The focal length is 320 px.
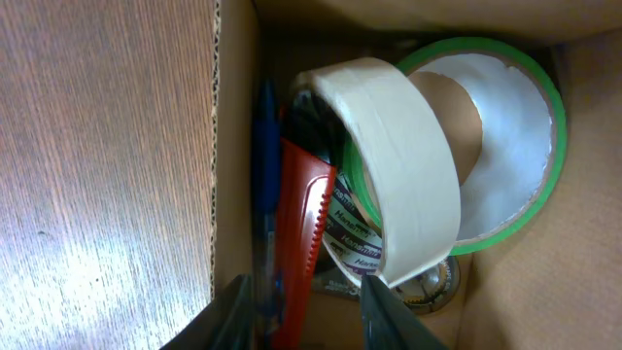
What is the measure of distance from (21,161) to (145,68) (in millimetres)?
87

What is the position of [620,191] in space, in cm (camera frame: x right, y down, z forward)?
(13.0, 0.7, 13.1)

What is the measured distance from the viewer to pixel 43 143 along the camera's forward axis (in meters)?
0.170

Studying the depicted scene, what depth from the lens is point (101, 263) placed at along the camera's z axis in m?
0.186

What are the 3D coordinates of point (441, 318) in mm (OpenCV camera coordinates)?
(87, 94, 203)

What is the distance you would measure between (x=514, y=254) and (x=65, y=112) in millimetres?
260

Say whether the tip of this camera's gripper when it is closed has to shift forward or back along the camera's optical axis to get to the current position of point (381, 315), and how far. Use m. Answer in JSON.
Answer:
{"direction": "back", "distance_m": 0.025}

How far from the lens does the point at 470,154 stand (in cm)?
18.2

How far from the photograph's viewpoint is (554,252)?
0.508 feet

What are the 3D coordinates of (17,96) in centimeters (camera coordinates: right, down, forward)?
(-15.4, -4.1, 16.5)

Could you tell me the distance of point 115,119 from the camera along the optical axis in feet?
0.557

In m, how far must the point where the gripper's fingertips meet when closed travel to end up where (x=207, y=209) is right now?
0.105

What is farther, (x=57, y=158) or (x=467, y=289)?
(x=467, y=289)

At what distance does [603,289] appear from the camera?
0.132 metres

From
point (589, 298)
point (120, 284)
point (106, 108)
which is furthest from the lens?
point (120, 284)

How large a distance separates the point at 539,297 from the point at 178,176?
7.97 inches

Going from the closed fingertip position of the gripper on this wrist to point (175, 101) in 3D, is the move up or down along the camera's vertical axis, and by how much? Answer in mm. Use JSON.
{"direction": "up", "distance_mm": 74}

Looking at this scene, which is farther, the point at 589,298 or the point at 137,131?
the point at 137,131

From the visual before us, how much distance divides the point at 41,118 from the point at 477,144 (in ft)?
0.793

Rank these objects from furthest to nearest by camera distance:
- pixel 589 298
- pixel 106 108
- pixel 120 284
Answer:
pixel 120 284 → pixel 106 108 → pixel 589 298

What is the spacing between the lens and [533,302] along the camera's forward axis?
0.164 m

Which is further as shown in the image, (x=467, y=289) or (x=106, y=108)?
(x=467, y=289)

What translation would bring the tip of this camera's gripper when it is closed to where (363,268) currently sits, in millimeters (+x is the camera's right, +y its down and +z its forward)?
(25, 8, 48)

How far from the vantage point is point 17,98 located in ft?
0.542

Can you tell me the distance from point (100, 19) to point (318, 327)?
21.4 cm

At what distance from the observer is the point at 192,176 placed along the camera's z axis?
177 mm

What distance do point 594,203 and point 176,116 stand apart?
207 millimetres
